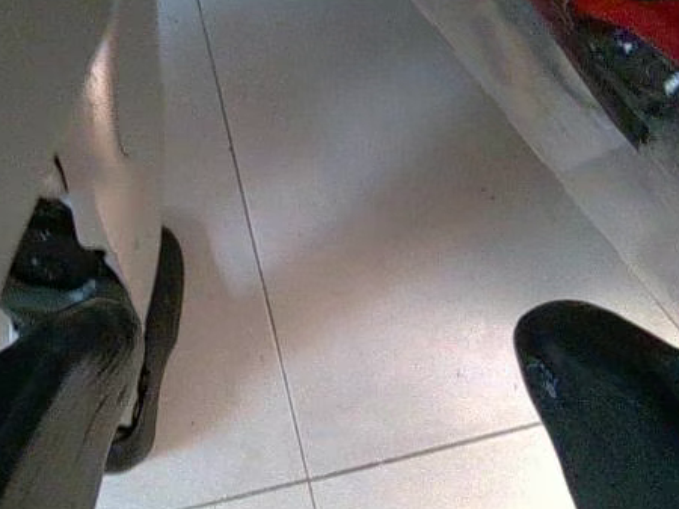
Of the surface at (619, 468) and the surface at (358, 233), the one farther from the camera is the surface at (358, 233).
The distance between the camera and the surface at (507, 283) comes out to 55 cm.
For the surface at (249, 162) versus the surface at (76, 396), the deeper object is the surface at (249, 162).
The vector from the surface at (249, 162) to the surface at (648, 401) has a length of 50 cm.
Weighing the surface at (648, 401) against the surface at (421, 219) for camera distance, the nearer is the surface at (648, 401).
distance from the surface at (507, 283) to the surface at (76, 396) is roughly 51 cm
